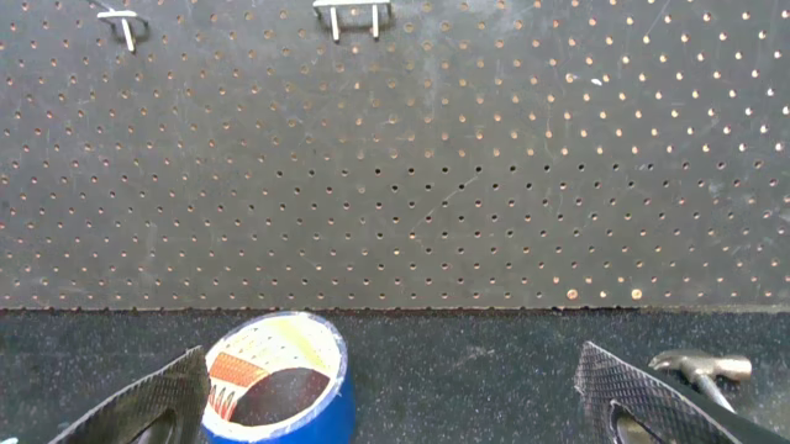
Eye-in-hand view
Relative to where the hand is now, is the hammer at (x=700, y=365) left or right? Right, judging by the image.
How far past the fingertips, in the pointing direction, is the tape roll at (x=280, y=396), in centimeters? I'd say 10.6 cm.
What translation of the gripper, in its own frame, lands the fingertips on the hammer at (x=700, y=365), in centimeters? The fingertips will meet the hammer at (x=700, y=365) after a gripper-frame move of 19.8 cm right, 13.1 cm down and 11.8 cm forward.
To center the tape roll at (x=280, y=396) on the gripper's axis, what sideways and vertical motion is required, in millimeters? Move the gripper 76 mm left and 152 mm down.
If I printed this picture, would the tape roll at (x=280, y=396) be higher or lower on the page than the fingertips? In the picture, the tape roll at (x=280, y=396) appears lower than the fingertips.
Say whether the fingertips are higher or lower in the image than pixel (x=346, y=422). The fingertips are higher in the image.
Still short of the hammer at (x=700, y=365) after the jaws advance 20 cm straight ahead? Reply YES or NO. NO.
